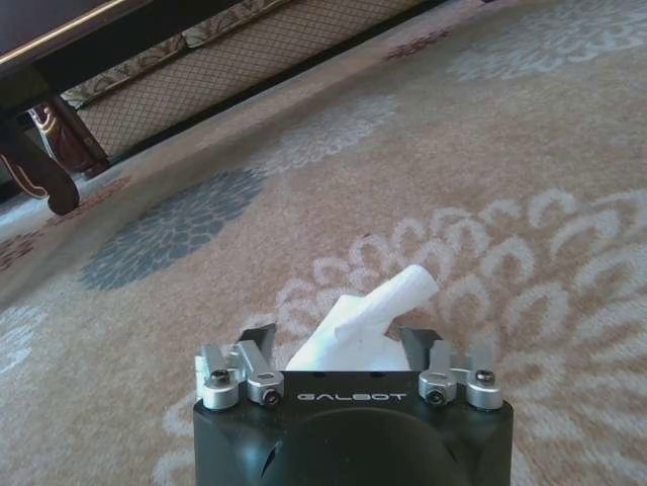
**Question:** Between pixel [517, 131] and pixel [474, 192], which is at greater depth?
(A) pixel [517, 131]
(B) pixel [474, 192]
**Answer:** (A) pixel [517, 131]

**Question:** Between pixel [390, 258] and pixel [590, 32], which is at greater depth?
(A) pixel [590, 32]
(B) pixel [390, 258]
**Answer:** (A) pixel [590, 32]

**Question:** Between pixel [253, 95] and pixel [437, 225], which is at greater depth?
(A) pixel [253, 95]
(B) pixel [437, 225]
**Answer:** (A) pixel [253, 95]

